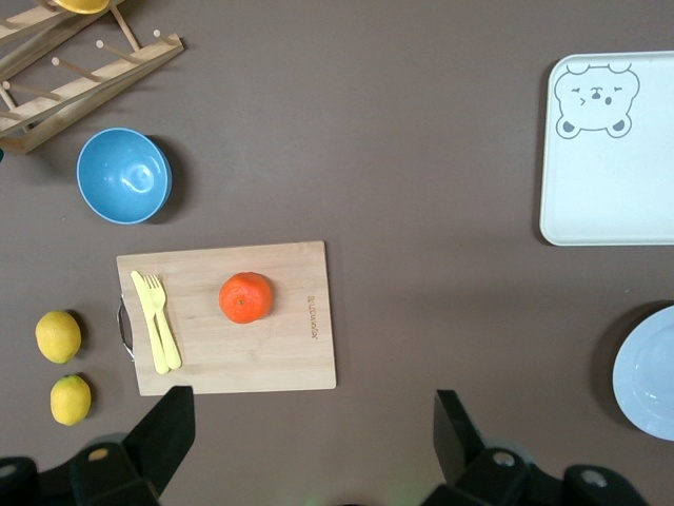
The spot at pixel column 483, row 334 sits 63.5 centimeters from the camera.
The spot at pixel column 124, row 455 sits 10.8 centimeters from the camera.
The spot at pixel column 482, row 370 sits 64.4 centimeters from the camera.
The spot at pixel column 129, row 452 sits 11.3 centimeters from the camera.
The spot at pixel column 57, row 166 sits 63.0 centimeters from the camera.
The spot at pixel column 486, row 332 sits 63.4 centimeters from the camera.
